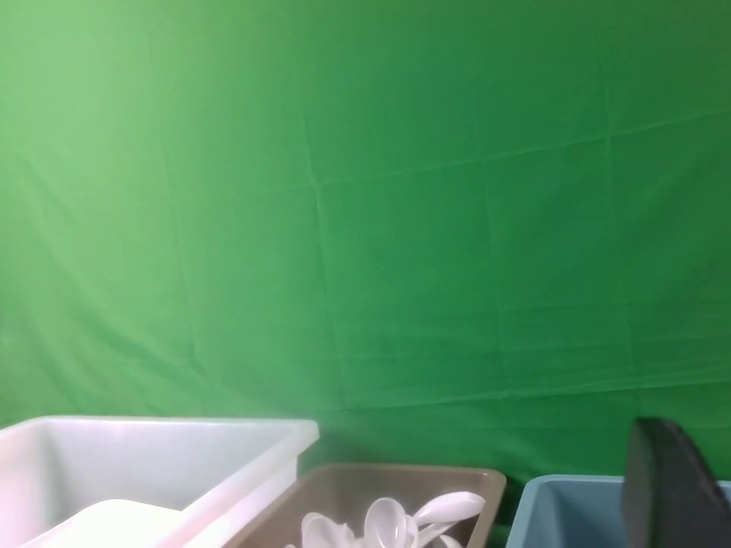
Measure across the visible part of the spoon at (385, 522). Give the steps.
True size ≈ 3.9 cm
Edge pixels: (365, 522), (406, 522)
Size in the image = 406 - 365 = 41 px
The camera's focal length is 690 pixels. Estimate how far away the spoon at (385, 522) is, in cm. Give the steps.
Distance = focal length · true size / size in the image = 690 · 3.9 / 41 = 65.6 cm
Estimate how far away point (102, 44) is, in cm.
83.2
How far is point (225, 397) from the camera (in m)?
0.83
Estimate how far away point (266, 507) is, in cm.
67.5
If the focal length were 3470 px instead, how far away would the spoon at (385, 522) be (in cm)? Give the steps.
Distance = focal length · true size / size in the image = 3470 · 3.9 / 41 = 330.1 cm
